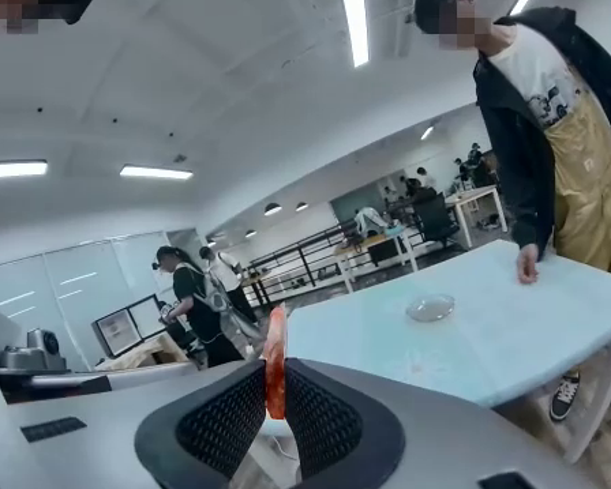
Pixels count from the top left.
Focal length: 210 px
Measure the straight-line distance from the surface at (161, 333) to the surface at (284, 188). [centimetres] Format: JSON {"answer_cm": 309.9}
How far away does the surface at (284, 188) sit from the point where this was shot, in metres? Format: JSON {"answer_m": 3.840}
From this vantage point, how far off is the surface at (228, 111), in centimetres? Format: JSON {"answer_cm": 298.8}
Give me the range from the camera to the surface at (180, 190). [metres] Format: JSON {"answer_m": 3.949}
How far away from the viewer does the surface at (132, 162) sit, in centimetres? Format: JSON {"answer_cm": 262.3}
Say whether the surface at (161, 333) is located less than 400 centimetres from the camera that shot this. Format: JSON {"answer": true}
